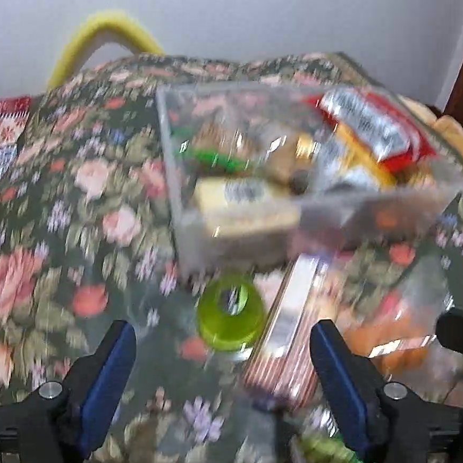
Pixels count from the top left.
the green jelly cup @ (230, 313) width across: 4.4 cm
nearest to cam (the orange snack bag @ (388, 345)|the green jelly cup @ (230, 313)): the orange snack bag
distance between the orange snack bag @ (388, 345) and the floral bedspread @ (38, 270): 25.4 cm
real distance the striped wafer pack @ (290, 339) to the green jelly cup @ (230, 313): 4.0 cm
